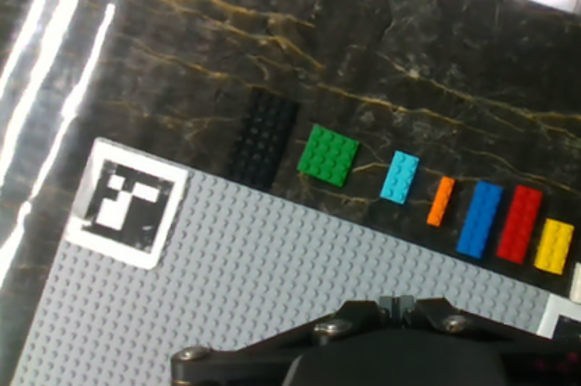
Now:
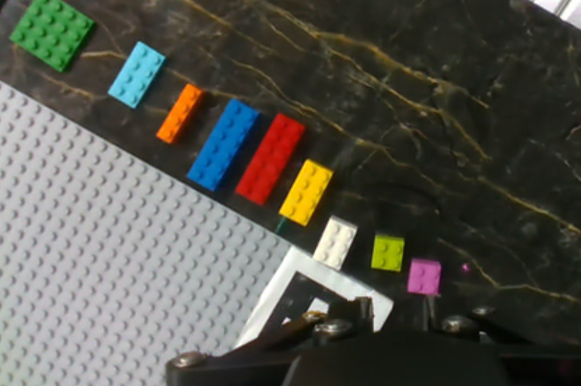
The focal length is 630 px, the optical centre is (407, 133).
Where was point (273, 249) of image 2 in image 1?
[535, 299]
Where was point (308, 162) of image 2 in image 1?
[550, 221]
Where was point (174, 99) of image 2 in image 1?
[432, 191]
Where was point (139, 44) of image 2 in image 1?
[397, 152]
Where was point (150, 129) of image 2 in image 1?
[417, 218]
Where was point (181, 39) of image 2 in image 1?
[427, 142]
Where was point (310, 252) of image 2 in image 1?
[566, 296]
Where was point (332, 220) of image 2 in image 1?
[580, 266]
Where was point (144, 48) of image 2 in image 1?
[402, 155]
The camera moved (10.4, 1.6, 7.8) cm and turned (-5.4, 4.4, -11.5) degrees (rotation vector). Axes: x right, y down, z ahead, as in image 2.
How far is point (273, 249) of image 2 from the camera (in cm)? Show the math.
In image 1: (535, 299)
Lens distortion: small
Without the rotation = (535, 299) rotated by (5.4, -4.4, 11.5) degrees = (455, 252)
Disparity in x = 455 - 273 = 182 px
Pixels from centre = 455 - 407 = 48 px
Depth = (focal length * move right - pixels from centre * move ahead) / disparity = (630 * 10.4 - 48 * 7.8) / 182 = (6552 - 374.4) / 182 = 6177.6 / 182 = 33.9 cm
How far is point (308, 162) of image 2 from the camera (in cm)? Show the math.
In image 1: (550, 221)
Lens distortion: small
Without the rotation = (550, 221) rotated by (5.4, -4.4, 11.5) degrees = (485, 182)
Disparity in x = 485 - 308 = 177 px
Pixels from centre = 485 - 407 = 78 px
Depth = (focal length * move right - pixels from centre * move ahead) / disparity = (630 * 10.4 - 78 * 7.8) / 177 = (6552 - 608.4) / 177 = 5943.6 / 177 = 33.6 cm
